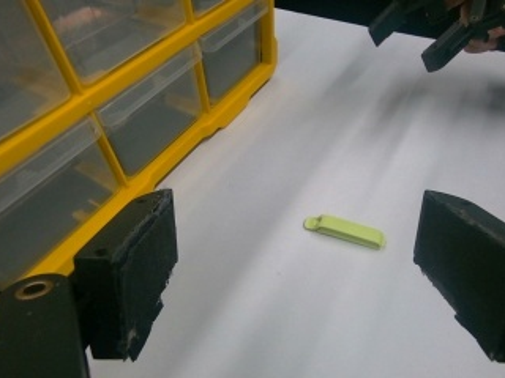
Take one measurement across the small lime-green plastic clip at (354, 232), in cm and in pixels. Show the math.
Real span: about 6.6 cm
Edge pixels: (307, 219), (384, 241)
Span in pixels = sqrt((384 - 307)^2 + (241 - 219)^2) = 80 px
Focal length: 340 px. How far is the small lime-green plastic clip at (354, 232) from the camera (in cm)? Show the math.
Distance = focal length * real span / span in pixels = 340 * 6.6 / 80 = 28.1 cm
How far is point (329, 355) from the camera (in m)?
0.230
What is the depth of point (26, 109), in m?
0.205
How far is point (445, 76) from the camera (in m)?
0.450
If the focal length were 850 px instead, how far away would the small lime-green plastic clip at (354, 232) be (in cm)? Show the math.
Distance = focal length * real span / span in pixels = 850 * 6.6 / 80 = 70.1 cm
